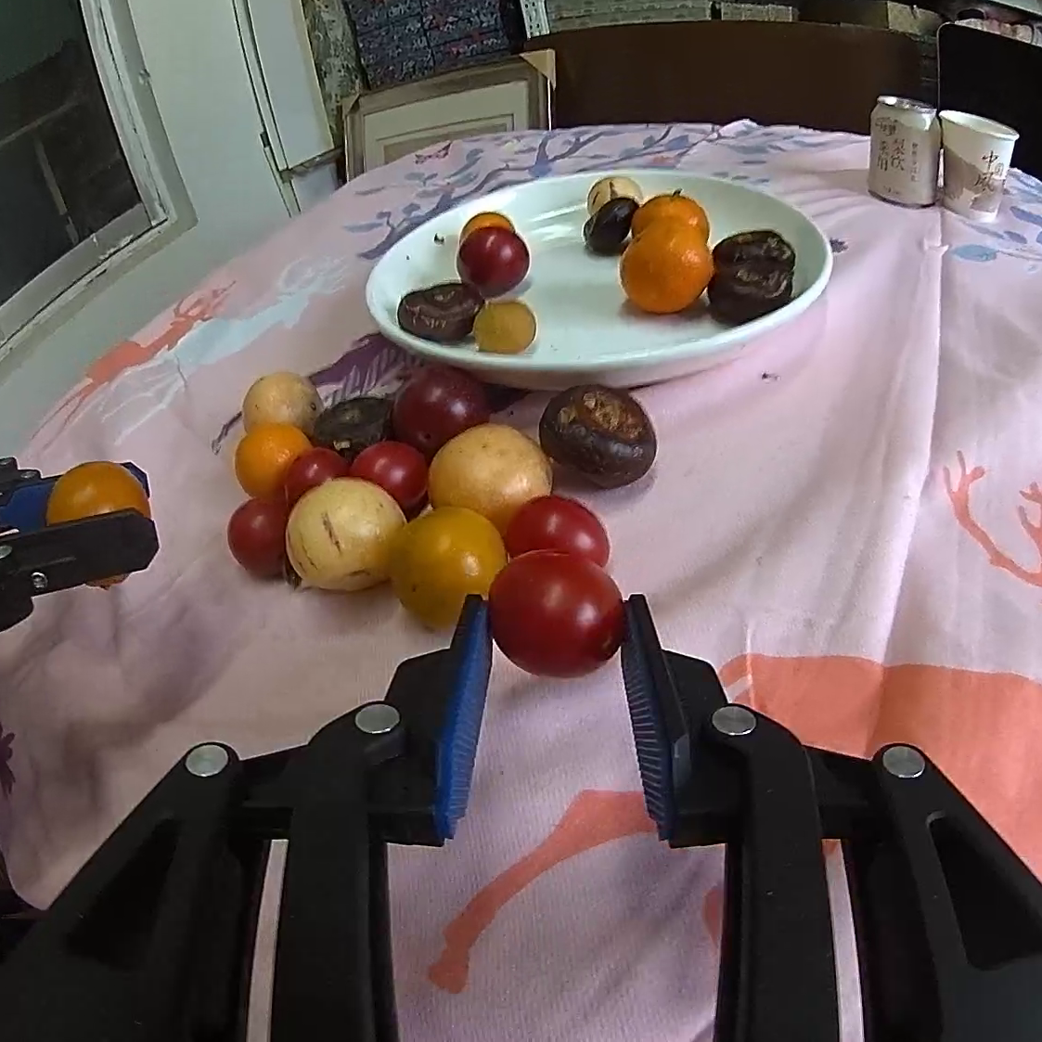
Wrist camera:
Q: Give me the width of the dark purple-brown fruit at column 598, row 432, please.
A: 42 mm
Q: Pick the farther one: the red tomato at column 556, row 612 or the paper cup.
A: the paper cup
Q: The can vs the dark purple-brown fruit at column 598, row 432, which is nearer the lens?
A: the dark purple-brown fruit
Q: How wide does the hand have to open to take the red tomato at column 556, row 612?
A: 28 mm
